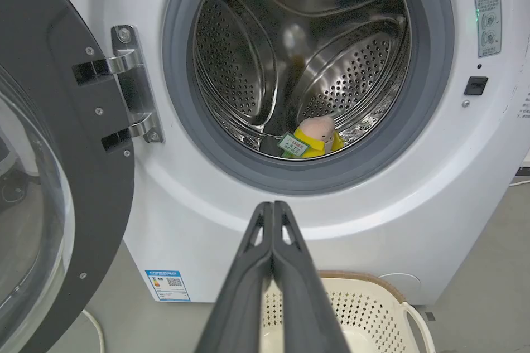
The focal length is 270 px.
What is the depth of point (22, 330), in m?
0.209
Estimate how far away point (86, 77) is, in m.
0.271
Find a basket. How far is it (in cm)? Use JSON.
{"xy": [374, 311], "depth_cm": 51.3}
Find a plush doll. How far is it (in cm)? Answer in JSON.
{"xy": [317, 140], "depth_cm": 50.1}
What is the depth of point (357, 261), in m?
0.486
